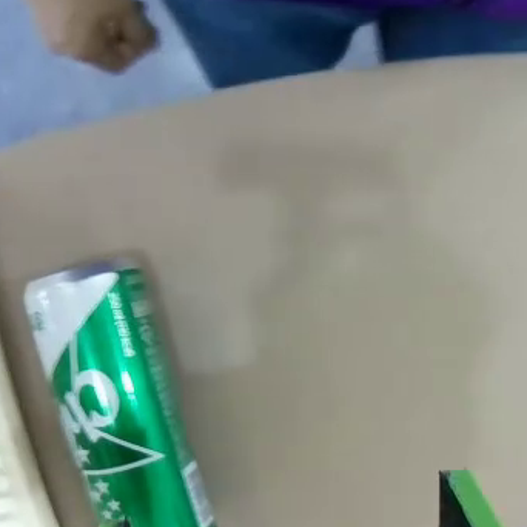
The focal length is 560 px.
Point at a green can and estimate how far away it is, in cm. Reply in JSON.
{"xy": [97, 338], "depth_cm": 21.7}
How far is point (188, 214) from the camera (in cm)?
25.7
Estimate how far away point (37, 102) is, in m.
1.092
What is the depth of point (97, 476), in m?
0.222
